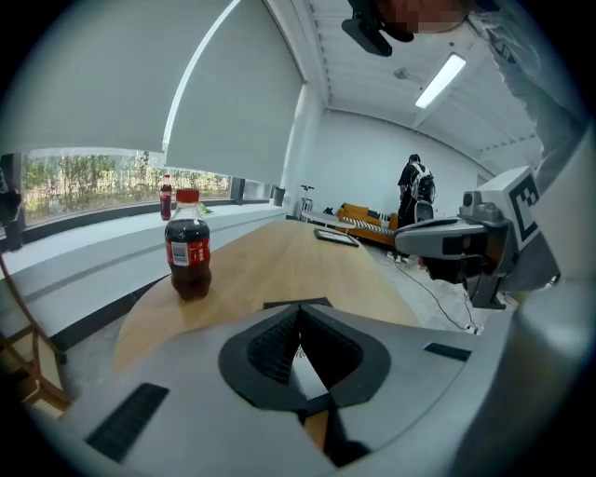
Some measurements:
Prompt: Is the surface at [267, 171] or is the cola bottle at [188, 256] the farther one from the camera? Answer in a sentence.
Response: It's the surface at [267, 171].

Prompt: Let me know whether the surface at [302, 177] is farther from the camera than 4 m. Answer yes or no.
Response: no

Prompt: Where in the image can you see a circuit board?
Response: There isn't a circuit board in this view.

